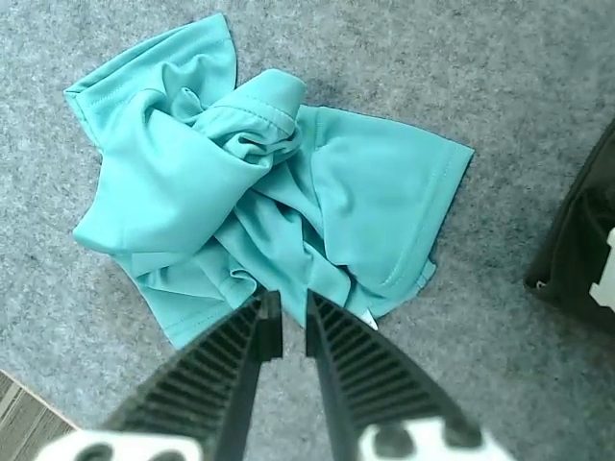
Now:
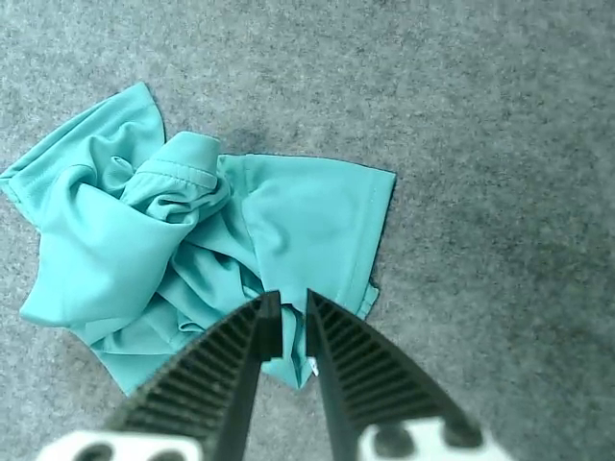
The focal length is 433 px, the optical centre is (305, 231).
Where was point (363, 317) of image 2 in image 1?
[416, 292]
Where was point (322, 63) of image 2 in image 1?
[413, 22]
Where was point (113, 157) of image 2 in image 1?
[184, 87]
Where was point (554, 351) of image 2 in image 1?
[604, 354]
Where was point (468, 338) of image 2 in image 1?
[518, 328]
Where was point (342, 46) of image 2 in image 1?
[438, 6]
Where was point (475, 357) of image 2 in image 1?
[522, 348]
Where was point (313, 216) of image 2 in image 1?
[381, 181]
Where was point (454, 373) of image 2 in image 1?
[498, 360]
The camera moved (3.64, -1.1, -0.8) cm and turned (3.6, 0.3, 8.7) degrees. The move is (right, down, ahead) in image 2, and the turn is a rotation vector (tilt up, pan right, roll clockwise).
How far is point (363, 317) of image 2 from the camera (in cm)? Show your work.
Same point in image 1: (416, 292)
Lens distortion: small
With the camera's turn undone = (416, 292) rotated by (-3.6, -0.3, -8.7) degrees = (425, 302)
Shift in x = 425 - 363 = 62 px
Pixels from centre = 425 - 305 = 120 px
Depth = (focal length * move right - pixels from centre * move ahead) / shift = (433 * 3.64 - 120 * (-0.8)) / 62 = (1576.12 - (-96)) / 62 = 1672.12 / 62 = 27.0 cm
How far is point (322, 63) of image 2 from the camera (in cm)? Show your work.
Same point in image 1: (413, 22)
Lens distortion: small
With the camera's turn undone = (413, 22) rotated by (-3.6, -0.3, -8.7) degrees = (378, 42)
Shift in x = 378 - 322 = 56 px
Pixels from centre = 378 - 305 = 73 px
Depth = (focal length * move right - pixels from centre * move ahead) / shift = (433 * 3.64 - 73 * (-0.8)) / 56 = (1576.12 - (-58.4)) / 56 = 1634.52 / 56 = 29.2 cm
